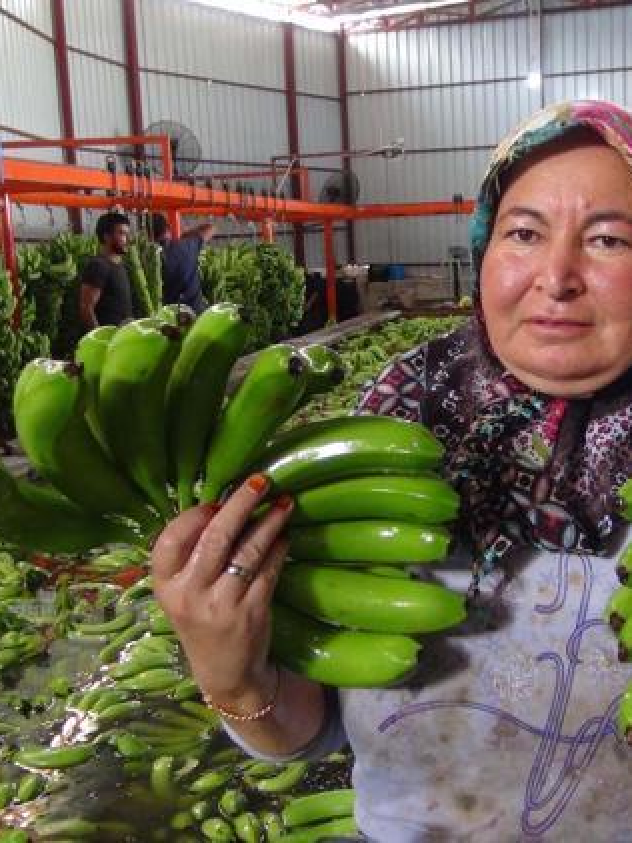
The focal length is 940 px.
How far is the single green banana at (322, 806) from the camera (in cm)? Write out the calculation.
Edge pixels: (280, 815), (354, 801)
Physical size ≈ 17.9 cm
Apparent size = √((354 - 280)² + (815 - 801)²) = 75 px
Depth = focal length · physical size / apparent size = 940 · 17.9 / 75 = 224.3 cm
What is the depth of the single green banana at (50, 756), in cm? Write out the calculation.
Edge pixels: (15, 761), (94, 754)
Physical size ≈ 20.3 cm
Apparent size = √((94 - 15)² + (761 - 754)²) = 79 px
Depth = focal length · physical size / apparent size = 940 · 20.3 / 79 = 241.5 cm
